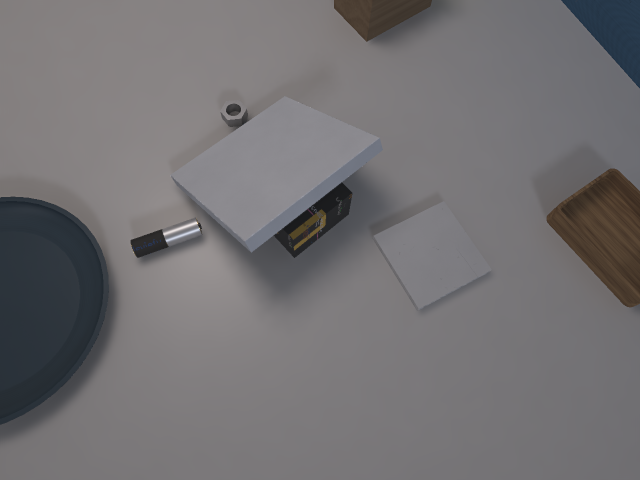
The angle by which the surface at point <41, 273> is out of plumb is 90°.
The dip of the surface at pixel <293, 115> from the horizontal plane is 28°.
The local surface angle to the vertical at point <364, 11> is 0°.
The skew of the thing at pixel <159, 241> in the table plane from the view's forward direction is 64°.
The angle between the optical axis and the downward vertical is 23°.
